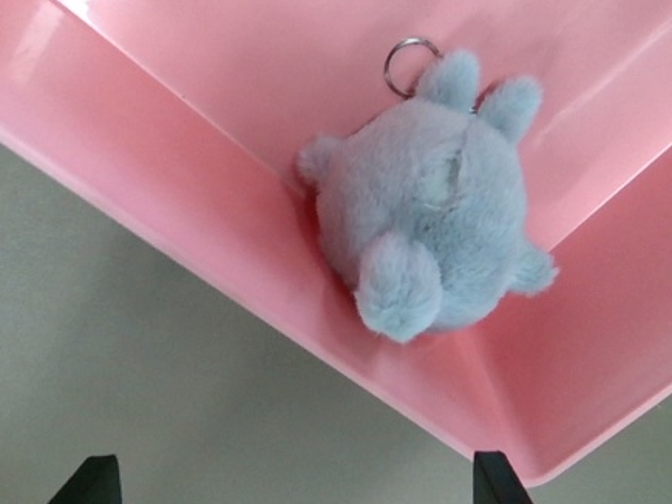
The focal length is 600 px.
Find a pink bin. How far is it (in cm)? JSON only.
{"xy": [153, 33], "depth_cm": 23.9}
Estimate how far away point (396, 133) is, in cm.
22.5
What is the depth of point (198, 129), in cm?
24.7
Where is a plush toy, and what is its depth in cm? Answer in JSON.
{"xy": [420, 192], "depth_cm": 21.1}
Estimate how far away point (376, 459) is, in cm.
36.3
